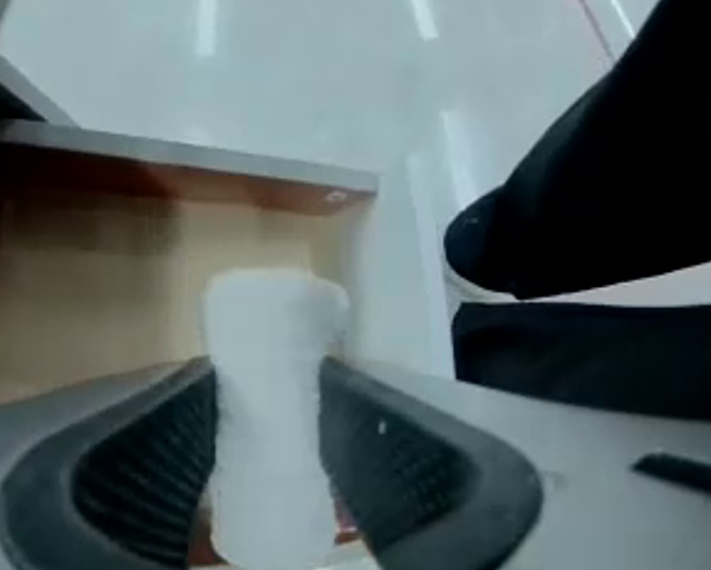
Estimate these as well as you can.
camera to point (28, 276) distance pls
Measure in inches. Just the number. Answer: 6.3
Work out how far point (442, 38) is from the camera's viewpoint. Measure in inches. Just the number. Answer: 34.3
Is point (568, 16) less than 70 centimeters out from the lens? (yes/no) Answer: No
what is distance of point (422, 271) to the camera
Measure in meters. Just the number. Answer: 0.198
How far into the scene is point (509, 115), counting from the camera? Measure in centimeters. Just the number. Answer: 87.8
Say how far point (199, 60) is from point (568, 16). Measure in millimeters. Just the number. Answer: 1120
